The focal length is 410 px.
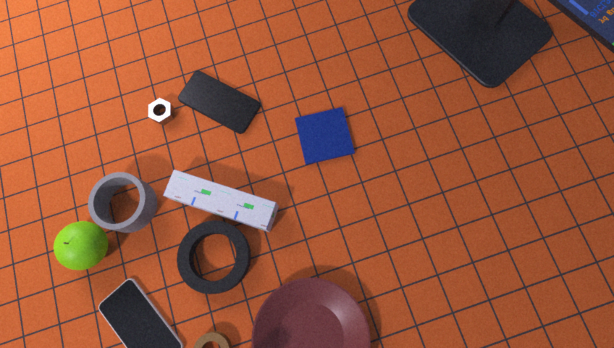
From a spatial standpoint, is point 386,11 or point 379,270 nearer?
point 379,270

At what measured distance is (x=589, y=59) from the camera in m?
0.730

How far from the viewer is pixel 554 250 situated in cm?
65.3

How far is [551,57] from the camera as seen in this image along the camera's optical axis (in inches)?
28.92

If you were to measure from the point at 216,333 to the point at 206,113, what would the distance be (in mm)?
368

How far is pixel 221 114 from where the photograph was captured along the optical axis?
73.4cm

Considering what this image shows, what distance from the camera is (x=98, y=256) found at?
0.649 m

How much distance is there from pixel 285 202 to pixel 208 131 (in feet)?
0.625

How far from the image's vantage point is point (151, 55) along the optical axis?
0.780 metres

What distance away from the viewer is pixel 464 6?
758 millimetres

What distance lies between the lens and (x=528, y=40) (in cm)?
73.4

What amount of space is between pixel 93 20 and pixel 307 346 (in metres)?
0.720

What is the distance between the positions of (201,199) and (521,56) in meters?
0.603

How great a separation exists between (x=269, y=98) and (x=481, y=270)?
1.500ft

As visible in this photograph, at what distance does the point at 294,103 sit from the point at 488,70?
0.345 meters

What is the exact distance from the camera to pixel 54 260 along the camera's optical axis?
2.274 ft

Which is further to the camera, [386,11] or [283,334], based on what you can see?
[386,11]

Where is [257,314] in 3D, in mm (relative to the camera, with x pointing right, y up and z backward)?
(-76, -213, -630)

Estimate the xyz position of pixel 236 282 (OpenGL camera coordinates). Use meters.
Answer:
(-0.110, -0.169, -0.644)

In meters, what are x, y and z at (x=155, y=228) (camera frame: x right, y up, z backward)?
(-0.256, -0.091, -0.698)
